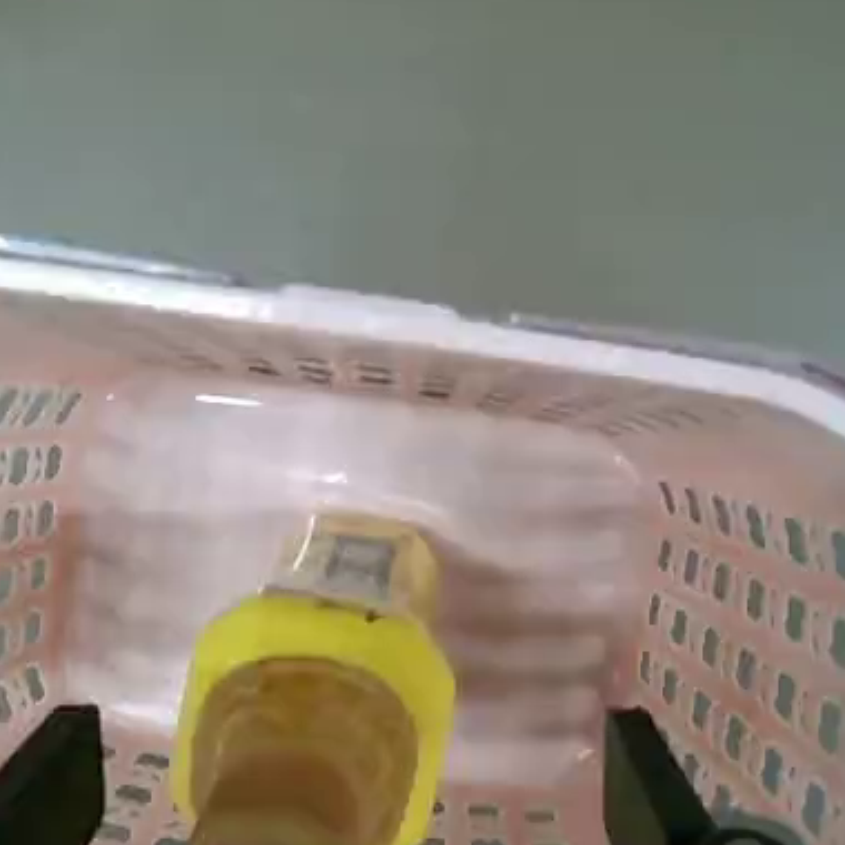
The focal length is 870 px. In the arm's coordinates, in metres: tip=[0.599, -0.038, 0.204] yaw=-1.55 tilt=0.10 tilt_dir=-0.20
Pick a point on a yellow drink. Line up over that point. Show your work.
Yellow drink: pixel (314, 730)
Spot straight below the gripper: (363, 686)
Gap right in the image ~ -0.008 m
Gap up in the image ~ -0.004 m
Image right, in the arm's axes = (cos(yaw), sin(yaw)) = (cos(-1.55), sin(-1.55)) = (0.021, -1.000)
Image up, in the arm's axes = (-sin(yaw), cos(yaw)) = (1.000, 0.021)
Move = gap right * image right + gap up * image up = -0.008 * (0.021, -1.000) + (-0.004) * (1.000, 0.021) = (-0.004, 0.008) m
New position = tip + move = (0.599, -0.038) + (-0.004, 0.008) = (0.595, -0.030) m
Distance to move = sqrt((-0.004)**2 + 0.008**2) = 0.009 m
Lined up already (within 0.02 m)? 0.009 < 0.02, so yes
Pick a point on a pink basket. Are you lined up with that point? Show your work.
Pink basket: pixel (801, 565)
Spot straight below the gripper: (363, 686)
Gap right in the image ~ 0.118 m
Gap up in the image ~ 0.014 m
Image right, in the arm's axes = (cos(yaw), sin(yaw)) = (cos(-1.55), sin(-1.55)) = (0.021, -1.000)
Image up, in the arm's axes = (-sin(yaw), cos(yaw)) = (1.000, 0.021)
Move = gap right * image right + gap up * image up = 0.118 * (0.021, -1.000) + 0.014 * (1.000, 0.021) = (0.016, -0.118) m
New position = tip + move = (0.599, -0.038) + (0.016, -0.118) = (0.615, -0.156) m
Distance to move = sqrt(0.016**2 + (-0.118)**2) = 0.119 m
Lined up (within 0.02 m)? 0.119 >= 0.02, so no
